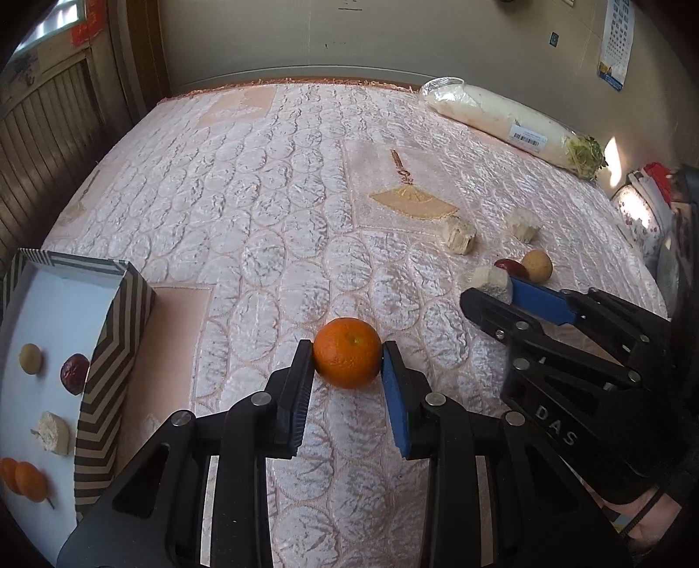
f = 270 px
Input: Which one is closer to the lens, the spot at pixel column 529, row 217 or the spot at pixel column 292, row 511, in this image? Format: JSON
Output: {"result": "spot at pixel column 292, row 511"}
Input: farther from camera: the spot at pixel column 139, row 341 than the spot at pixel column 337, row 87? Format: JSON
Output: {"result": false}
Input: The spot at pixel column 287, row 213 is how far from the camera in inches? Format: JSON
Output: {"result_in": 7.6}
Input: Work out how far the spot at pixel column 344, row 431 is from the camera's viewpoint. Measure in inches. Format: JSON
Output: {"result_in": 4.7}
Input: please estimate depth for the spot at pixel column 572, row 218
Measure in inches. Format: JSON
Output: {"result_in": 9.3}
